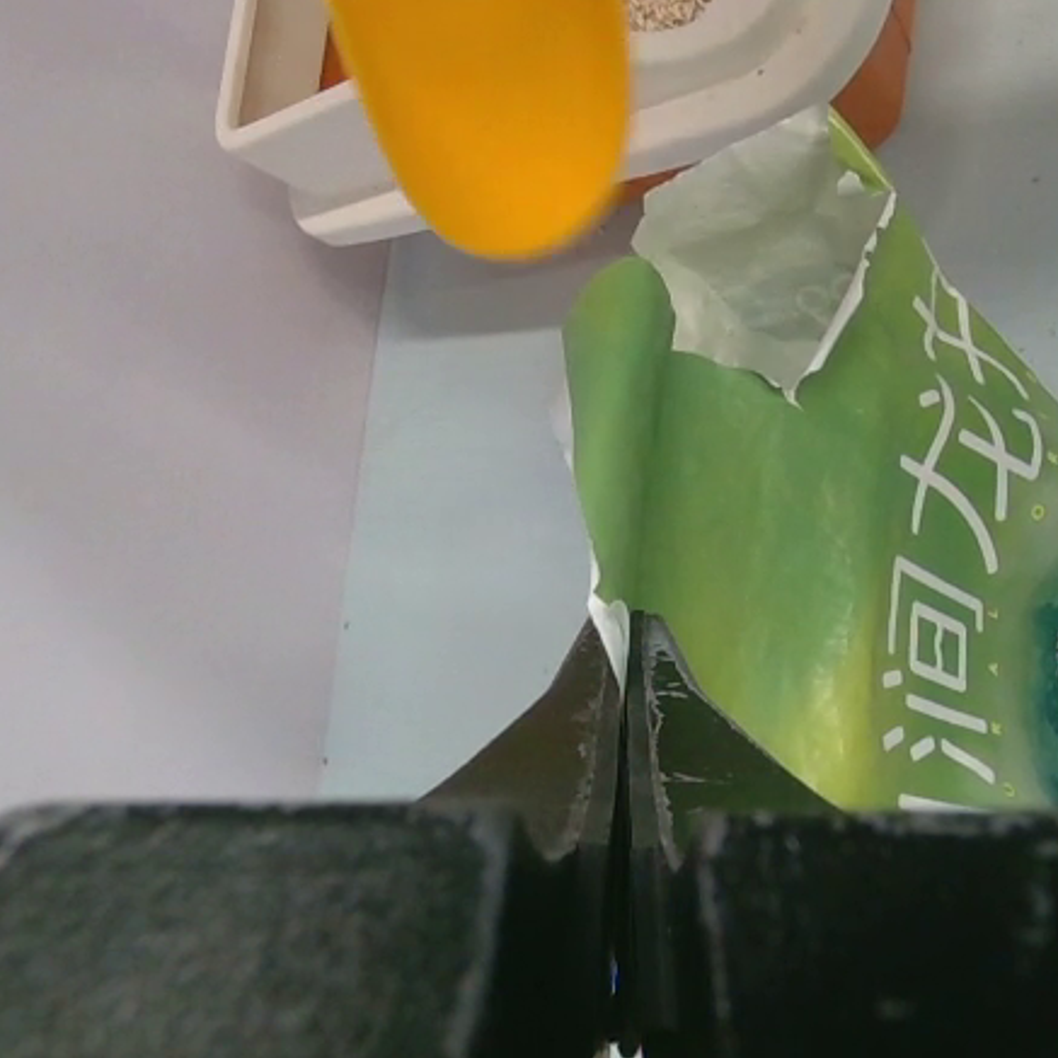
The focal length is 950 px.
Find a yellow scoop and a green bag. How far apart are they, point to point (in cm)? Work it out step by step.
Yellow scoop: pixel (480, 39), depth ≈ 20.0 cm
Green bag: pixel (901, 570), depth ≈ 20.6 cm
Gap in the image plane ≈ 14.5 cm
Depth gap = 20.6 - 20.0 = 0.6 cm
Distance = √(gap in the image plane² + depth gap²) = √(14.5² + 0.6²) = 14.5 cm
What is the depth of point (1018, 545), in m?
0.236
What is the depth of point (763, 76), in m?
0.354
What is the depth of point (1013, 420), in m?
0.241
